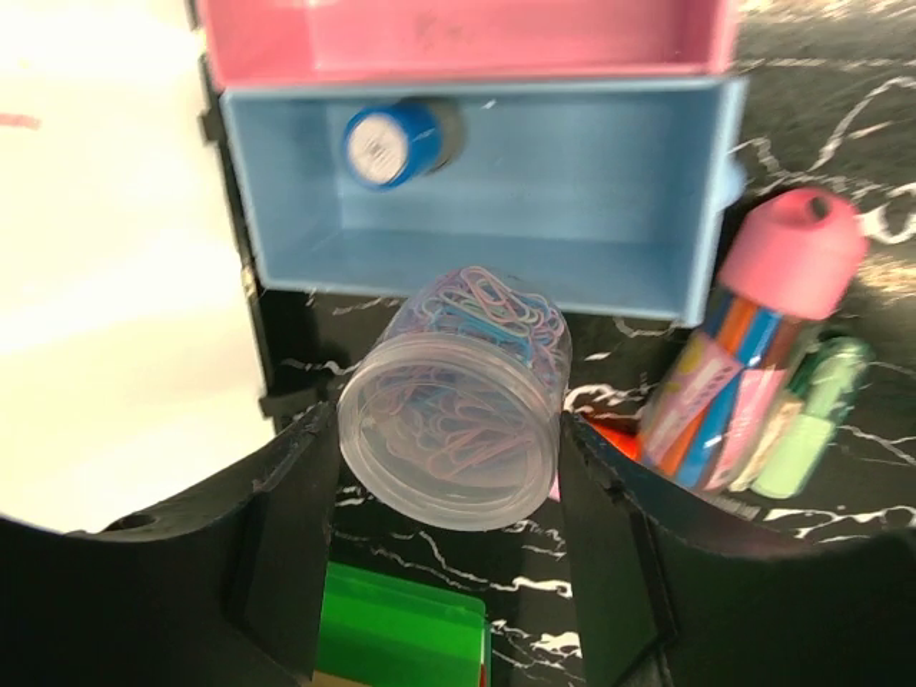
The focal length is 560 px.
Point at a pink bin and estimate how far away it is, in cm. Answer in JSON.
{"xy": [265, 42], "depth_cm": 21.4}
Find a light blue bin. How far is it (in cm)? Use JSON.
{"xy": [590, 189], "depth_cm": 24.3}
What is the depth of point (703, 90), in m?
0.168
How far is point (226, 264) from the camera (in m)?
0.278
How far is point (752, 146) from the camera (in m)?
0.221
